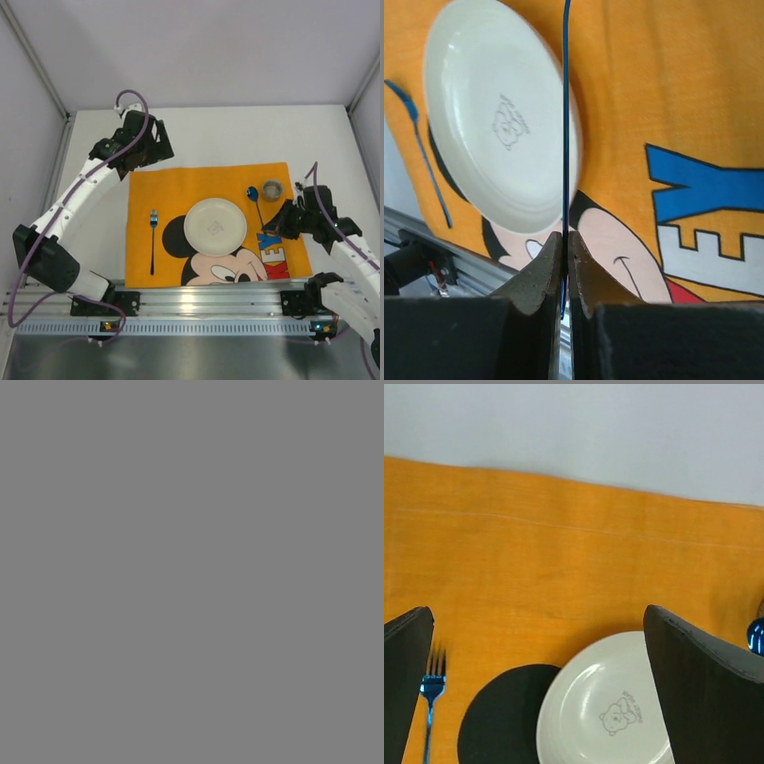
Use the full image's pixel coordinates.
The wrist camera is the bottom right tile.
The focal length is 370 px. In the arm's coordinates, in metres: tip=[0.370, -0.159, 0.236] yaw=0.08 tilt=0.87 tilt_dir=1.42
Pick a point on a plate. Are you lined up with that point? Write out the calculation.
Plate: pixel (611, 719)
Going straight down, the gripper lands at: (481, 582)
Error right in the image ≈ 0.137 m
Error up in the image ≈ -0.150 m
Image right, in the arm's axes = (cos(yaw), sin(yaw)) = (cos(0.08), sin(0.08)) = (0.997, 0.080)
Image up, in the arm's axes = (-sin(yaw), cos(yaw)) = (-0.080, 0.997)
Move = error right * image right + error up * image up = 0.137 * (0.997, 0.080) + (-0.150) * (-0.080, 0.997) = (0.149, -0.139) m
Target = tip + move = (0.370, -0.159) + (0.149, -0.139) = (0.519, -0.298) m
Length of the move = sqrt(0.149^2 + (-0.139)^2) = 0.204 m
Lined up (within 0.02 m)? 0.204 >= 0.02, so no
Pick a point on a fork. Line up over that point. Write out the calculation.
Fork: pixel (429, 719)
Going straight down, the gripper lands at: (481, 582)
Error right in the image ≈ -0.052 m
Error up in the image ≈ -0.131 m
Image right, in the arm's axes = (cos(yaw), sin(yaw)) = (cos(0.08), sin(0.08)) = (0.997, 0.080)
Image up, in the arm's axes = (-sin(yaw), cos(yaw)) = (-0.080, 0.997)
Move = error right * image right + error up * image up = -0.052 * (0.997, 0.080) + (-0.131) * (-0.080, 0.997) = (-0.041, -0.135) m
Target = tip + move = (0.370, -0.159) + (-0.041, -0.135) = (0.329, -0.294) m
Length of the move = sqrt((-0.041)^2 + (-0.135)^2) = 0.141 m
Already lined up (within 0.02 m)? 0.141 >= 0.02, so no
